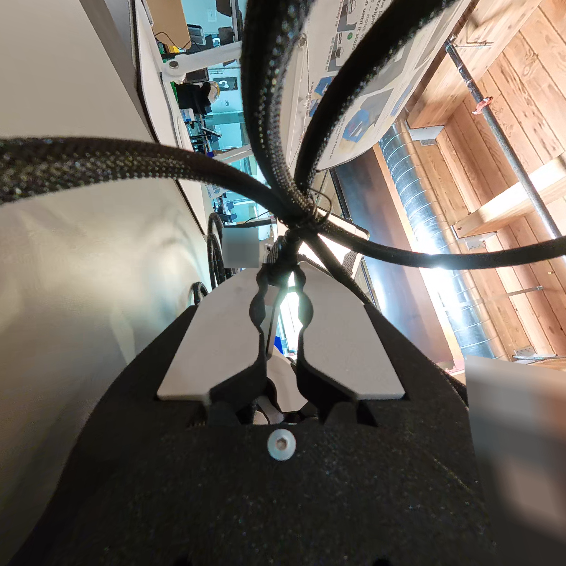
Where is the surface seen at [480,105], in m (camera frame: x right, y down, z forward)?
(1.314, -1.183, 1.581)

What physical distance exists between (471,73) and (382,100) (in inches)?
100.51

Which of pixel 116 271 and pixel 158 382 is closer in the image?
pixel 158 382

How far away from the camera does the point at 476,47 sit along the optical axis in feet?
5.87

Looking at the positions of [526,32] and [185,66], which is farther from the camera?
[526,32]

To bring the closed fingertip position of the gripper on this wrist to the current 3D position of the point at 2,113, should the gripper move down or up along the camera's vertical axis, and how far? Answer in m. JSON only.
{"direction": "up", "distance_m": 0.039}

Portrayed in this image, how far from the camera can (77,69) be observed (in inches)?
4.35

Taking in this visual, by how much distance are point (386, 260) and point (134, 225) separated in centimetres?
14.0

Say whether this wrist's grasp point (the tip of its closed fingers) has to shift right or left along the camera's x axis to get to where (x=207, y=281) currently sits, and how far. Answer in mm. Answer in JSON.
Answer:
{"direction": "left", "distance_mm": 106}

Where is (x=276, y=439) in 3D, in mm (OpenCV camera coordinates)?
(-2, 34, 52)

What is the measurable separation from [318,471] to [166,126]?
0.32m

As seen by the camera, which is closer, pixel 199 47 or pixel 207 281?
pixel 207 281

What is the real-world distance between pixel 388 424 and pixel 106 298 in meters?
0.11

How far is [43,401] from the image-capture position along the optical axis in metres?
0.07

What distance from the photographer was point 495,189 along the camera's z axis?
209.0cm

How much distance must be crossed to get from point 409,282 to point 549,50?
1.83 meters

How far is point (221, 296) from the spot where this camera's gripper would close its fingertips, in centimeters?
5.3

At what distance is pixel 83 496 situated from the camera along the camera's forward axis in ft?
0.15

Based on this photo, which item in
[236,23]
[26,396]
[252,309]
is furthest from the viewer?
[236,23]

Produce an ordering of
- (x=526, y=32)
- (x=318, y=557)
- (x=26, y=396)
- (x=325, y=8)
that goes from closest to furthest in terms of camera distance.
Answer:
(x=318, y=557) < (x=26, y=396) < (x=325, y=8) < (x=526, y=32)

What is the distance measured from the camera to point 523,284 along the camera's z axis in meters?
2.01

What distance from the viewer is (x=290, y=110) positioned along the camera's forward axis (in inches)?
13.19

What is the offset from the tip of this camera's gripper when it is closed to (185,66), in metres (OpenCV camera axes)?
(-0.105, -0.226, 0.114)

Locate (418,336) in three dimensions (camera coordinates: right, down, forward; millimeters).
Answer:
(1287, 507, 2262)

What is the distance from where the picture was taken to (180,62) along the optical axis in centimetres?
25.6

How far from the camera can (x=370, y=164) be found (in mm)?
2766

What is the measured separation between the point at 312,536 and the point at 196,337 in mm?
58
